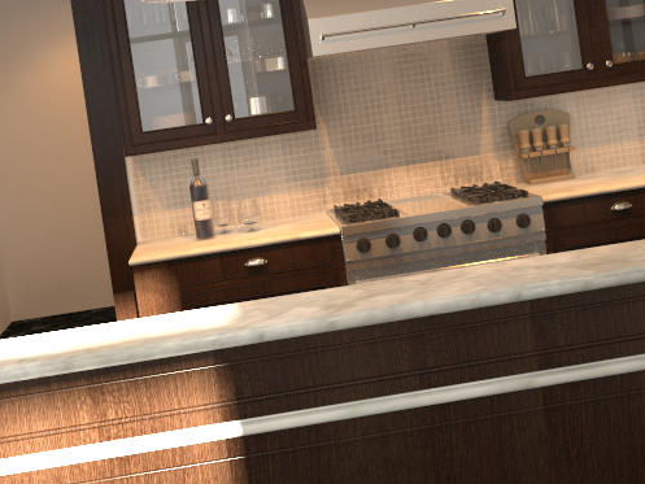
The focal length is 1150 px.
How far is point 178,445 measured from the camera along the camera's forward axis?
2.39 m

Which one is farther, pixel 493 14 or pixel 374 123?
pixel 374 123

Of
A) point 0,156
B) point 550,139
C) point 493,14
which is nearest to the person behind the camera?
point 493,14

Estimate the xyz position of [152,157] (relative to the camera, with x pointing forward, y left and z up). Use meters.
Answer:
(5.60, 0.83, 0.41)

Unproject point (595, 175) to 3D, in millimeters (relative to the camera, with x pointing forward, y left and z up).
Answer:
(5651, -1336, 328)

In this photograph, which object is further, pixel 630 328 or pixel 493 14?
pixel 493 14

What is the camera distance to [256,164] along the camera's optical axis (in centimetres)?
565

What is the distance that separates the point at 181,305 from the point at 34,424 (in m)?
2.72

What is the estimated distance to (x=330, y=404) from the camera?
95.5 inches

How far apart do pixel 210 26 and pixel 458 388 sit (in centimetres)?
320

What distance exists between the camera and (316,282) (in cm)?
514

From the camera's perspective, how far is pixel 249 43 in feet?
17.3

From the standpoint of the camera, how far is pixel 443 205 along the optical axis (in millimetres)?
5331

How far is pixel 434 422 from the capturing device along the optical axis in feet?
8.04

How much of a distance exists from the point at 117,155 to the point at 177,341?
334 centimetres

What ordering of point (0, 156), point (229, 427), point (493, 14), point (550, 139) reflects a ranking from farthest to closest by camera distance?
point (0, 156), point (550, 139), point (493, 14), point (229, 427)

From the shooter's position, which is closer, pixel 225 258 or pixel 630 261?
pixel 630 261

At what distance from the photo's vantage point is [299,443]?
243 centimetres

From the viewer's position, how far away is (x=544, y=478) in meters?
2.50

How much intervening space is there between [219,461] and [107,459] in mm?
229

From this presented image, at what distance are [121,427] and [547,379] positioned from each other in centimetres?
88

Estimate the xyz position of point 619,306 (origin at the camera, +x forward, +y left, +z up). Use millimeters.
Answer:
(2469, -627, -134)

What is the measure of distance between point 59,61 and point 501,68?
4.57m
